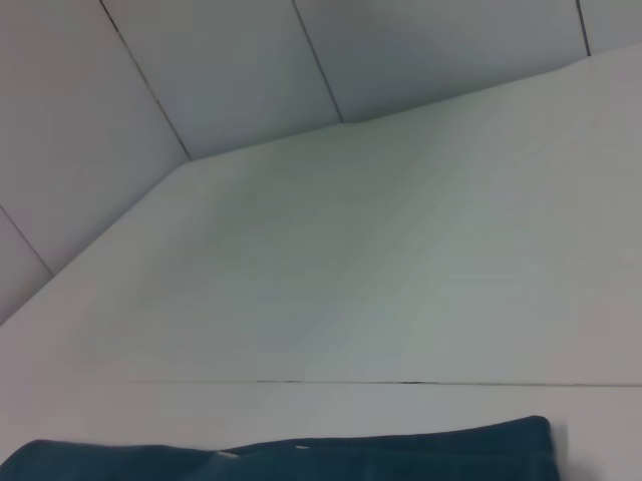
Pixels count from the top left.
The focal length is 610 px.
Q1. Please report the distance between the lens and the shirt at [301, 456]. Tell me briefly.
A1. The z-distance from the camera to the shirt at [301, 456] is 0.430 m.

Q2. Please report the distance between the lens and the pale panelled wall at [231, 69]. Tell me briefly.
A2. The z-distance from the camera to the pale panelled wall at [231, 69] is 1.062 m.

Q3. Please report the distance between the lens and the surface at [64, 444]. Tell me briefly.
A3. The z-distance from the camera to the surface at [64, 444] is 0.566 m.

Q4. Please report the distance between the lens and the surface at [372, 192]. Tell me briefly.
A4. The z-distance from the camera to the surface at [372, 192] is 0.751 m.

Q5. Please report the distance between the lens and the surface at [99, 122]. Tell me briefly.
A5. The z-distance from the camera to the surface at [99, 122] is 1.084 m.

